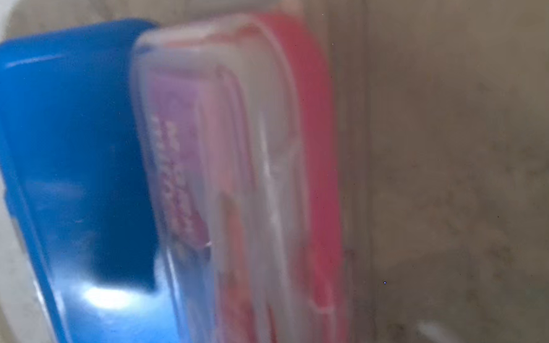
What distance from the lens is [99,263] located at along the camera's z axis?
0.102 m

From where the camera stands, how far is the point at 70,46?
8.9cm

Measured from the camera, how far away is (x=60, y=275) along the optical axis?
0.332ft

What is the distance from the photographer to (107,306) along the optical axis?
4.17 inches

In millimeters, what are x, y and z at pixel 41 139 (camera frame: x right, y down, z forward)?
(-54, -7, 92)

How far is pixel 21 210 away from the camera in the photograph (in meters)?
0.096

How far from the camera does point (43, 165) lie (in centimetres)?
9.4

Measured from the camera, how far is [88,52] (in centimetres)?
8.9

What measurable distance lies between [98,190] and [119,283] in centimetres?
2.4

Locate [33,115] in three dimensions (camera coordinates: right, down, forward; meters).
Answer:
(-0.055, -0.012, 0.091)

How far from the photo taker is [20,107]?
0.090 m
